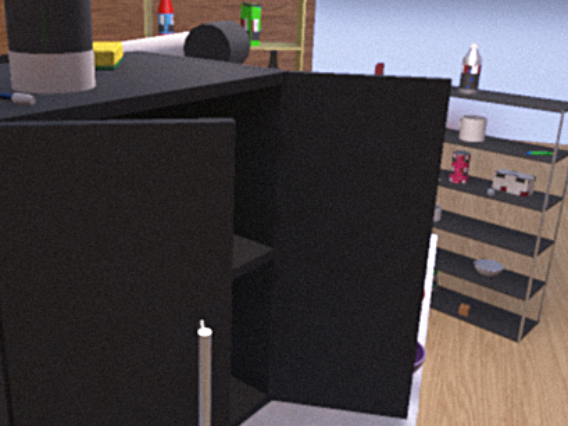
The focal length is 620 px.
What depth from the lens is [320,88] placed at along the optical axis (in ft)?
2.677

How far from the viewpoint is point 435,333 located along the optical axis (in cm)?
246.1

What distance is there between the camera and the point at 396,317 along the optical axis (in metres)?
0.922

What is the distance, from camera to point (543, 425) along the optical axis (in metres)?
2.004

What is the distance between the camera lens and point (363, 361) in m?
0.955

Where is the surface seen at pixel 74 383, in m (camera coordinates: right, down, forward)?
(-0.200, 0.163, 0.584)

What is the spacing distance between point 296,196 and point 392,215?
13.4 cm

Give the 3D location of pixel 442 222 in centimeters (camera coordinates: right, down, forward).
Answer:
(63.6, 3.7, 256.6)

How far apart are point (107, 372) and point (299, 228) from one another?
0.380 meters

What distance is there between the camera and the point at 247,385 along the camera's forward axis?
39.81 inches

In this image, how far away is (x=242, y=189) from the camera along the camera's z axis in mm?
905

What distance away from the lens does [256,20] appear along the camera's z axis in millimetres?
2380

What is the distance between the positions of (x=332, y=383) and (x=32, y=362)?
52.6 cm

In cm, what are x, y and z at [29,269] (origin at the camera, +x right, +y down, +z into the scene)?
(-22.4, 5.1, 53.4)

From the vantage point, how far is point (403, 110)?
0.815m
